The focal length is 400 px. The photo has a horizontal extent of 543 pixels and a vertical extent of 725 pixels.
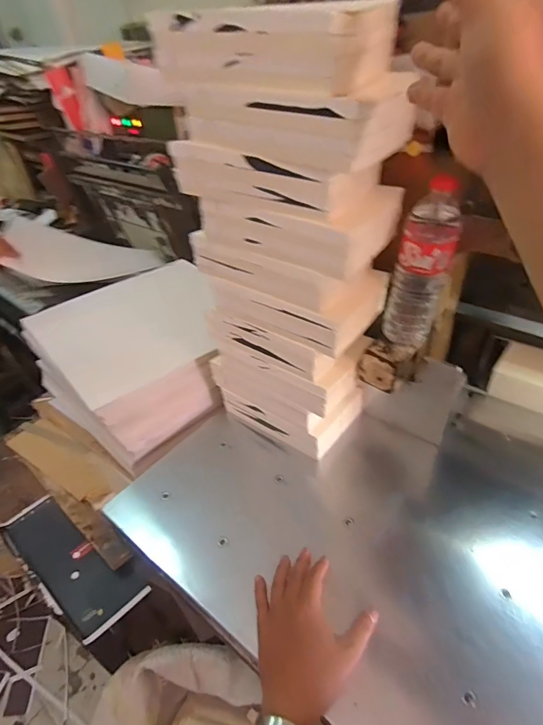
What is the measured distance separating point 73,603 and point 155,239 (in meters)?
1.185

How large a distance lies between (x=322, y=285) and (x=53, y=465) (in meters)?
0.667

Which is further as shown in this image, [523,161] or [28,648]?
[28,648]

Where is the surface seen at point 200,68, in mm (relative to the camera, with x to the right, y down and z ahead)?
(-74, -304, 435)

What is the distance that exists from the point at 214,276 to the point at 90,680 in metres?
1.186

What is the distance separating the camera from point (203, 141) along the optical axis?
483 millimetres

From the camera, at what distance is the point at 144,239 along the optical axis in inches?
59.59

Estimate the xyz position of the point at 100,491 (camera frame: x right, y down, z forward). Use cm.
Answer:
(-32.3, 24.6, 75.3)

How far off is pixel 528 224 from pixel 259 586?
0.489 metres

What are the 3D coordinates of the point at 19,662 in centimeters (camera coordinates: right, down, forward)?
(-70.9, 84.6, 109.4)

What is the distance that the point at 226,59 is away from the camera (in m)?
0.415

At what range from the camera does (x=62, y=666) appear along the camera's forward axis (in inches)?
43.03

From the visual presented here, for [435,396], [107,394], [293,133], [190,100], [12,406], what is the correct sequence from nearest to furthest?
[293,133]
[190,100]
[435,396]
[107,394]
[12,406]

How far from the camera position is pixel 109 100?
1.399 m

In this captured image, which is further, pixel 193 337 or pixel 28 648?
pixel 28 648

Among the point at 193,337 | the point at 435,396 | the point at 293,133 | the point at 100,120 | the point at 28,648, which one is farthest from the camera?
the point at 100,120

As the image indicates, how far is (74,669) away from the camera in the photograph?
1.076m

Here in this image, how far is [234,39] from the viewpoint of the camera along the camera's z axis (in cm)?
40.5

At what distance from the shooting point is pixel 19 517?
74.3cm

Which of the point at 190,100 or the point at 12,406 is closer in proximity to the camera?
the point at 190,100

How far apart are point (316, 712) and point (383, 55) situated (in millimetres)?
683

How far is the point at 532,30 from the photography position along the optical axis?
239 millimetres

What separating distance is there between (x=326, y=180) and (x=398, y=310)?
23.2cm
